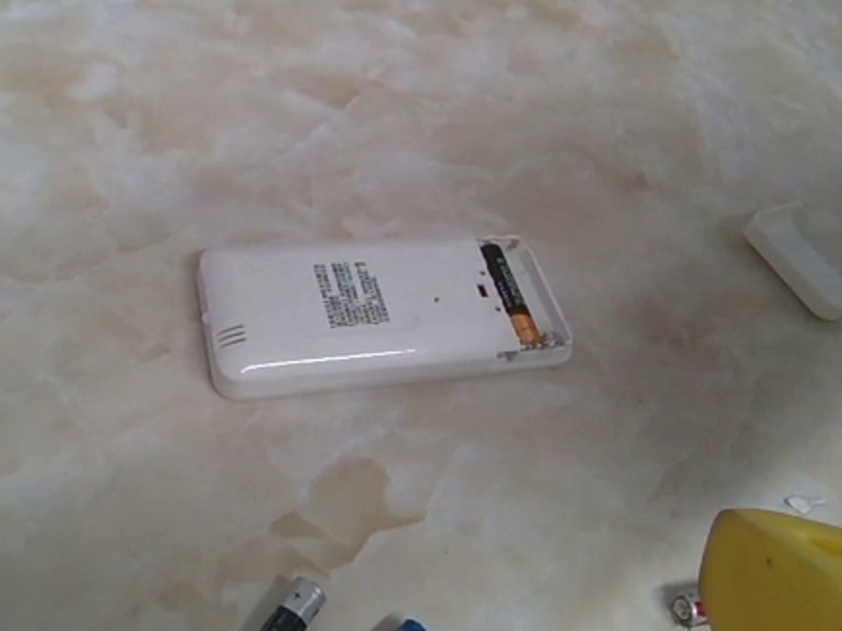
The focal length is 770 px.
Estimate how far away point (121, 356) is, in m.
0.242
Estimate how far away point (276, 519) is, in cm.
21.9
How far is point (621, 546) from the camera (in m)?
0.235
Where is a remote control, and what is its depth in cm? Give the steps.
Position in the image: (359, 313)
Endpoints: (377, 240), (392, 383)
Apparent size = sqrt((392 - 377)**2 + (383 - 240)**2) = 144 px
True size ~ 5.1 cm
Distance from the camera = focal length * true size / apparent size = 770 * 5.1 / 144 = 27.3 cm
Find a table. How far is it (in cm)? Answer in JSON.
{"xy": [291, 26], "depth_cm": 37.5}
